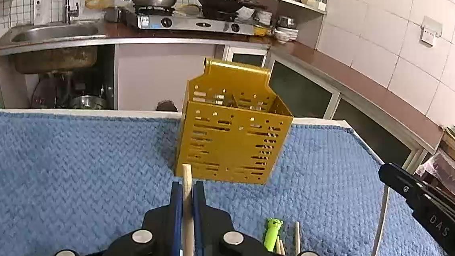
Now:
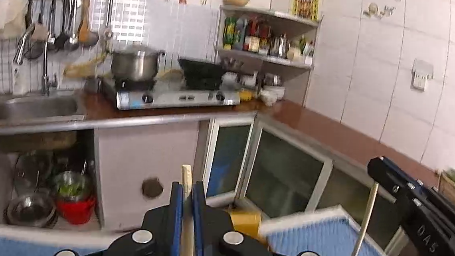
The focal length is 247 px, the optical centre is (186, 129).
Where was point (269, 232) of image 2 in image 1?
hidden
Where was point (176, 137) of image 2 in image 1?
[192, 61]
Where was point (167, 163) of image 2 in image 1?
[181, 85]
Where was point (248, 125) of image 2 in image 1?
[261, 55]
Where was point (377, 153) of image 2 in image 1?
[384, 96]
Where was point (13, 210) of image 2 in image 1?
hidden
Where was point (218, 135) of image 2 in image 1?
[233, 60]
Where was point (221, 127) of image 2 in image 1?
[235, 54]
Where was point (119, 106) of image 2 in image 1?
[140, 26]
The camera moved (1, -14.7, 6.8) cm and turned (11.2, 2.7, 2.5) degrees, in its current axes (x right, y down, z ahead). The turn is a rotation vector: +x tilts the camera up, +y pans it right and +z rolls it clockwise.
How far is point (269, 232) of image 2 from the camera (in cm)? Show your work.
Same point in image 1: hidden, so can't triangulate
Depth ≈ 50.7 cm
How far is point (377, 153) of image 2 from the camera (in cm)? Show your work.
Same point in image 1: (384, 96)
Lens distortion: too large to triangulate
Depth ≈ 101.1 cm
